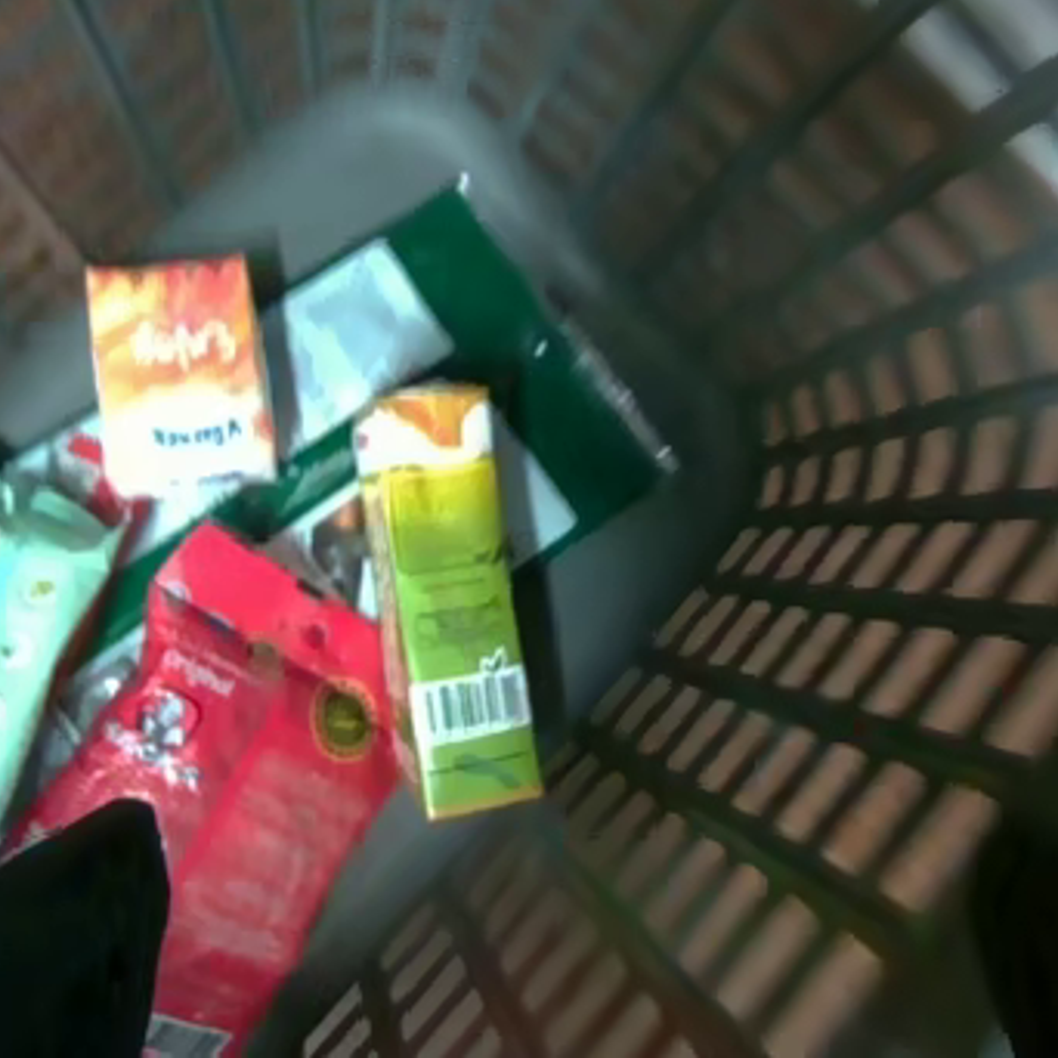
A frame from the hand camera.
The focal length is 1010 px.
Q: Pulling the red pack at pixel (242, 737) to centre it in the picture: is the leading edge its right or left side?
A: Right
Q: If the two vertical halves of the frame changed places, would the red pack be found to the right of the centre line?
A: Yes
